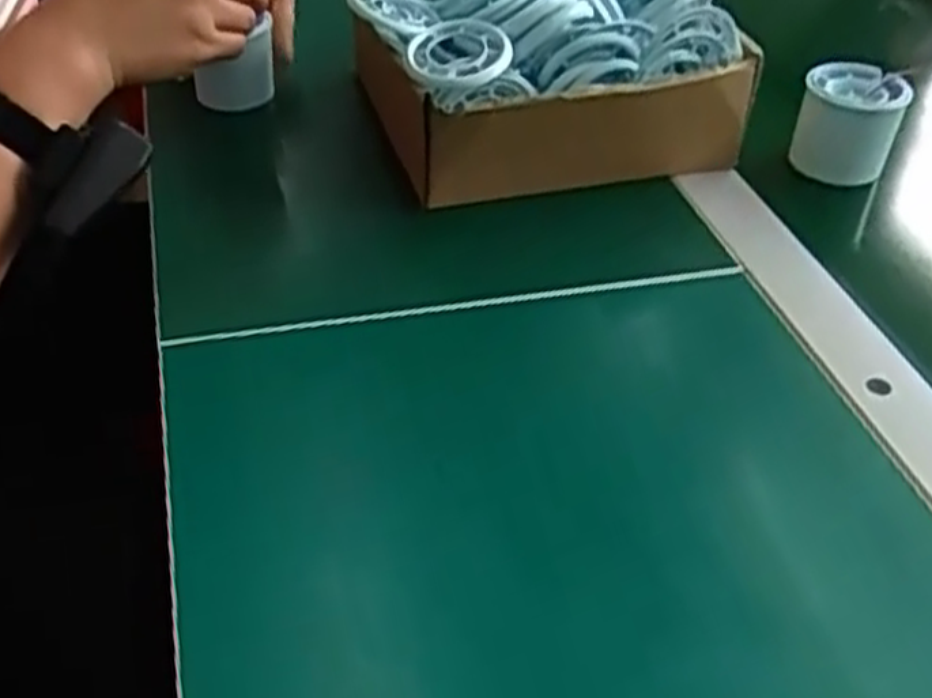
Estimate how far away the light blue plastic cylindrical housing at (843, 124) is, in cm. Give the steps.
Edges: (864, 63), (836, 186)
Physical span ≈ 7.5 cm
Apparent span = √((864 - 836)² + (186 - 63)²) = 126 px
Focal length ≈ 1050 px
Distance = focal length × physical span / apparent span = 1050 × 7.5 / 126 = 62.5 cm
